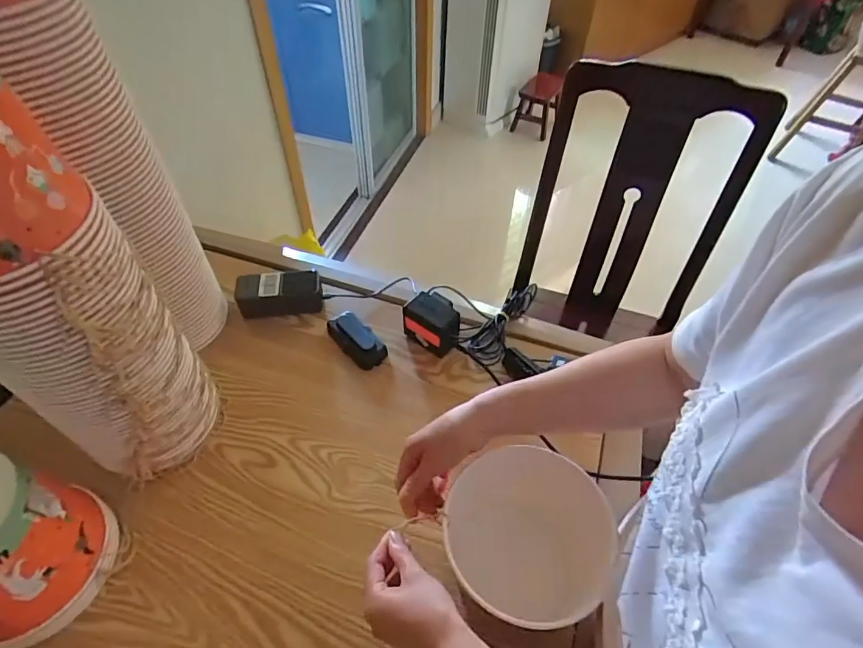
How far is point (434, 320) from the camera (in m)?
0.711
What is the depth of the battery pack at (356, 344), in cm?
75.3
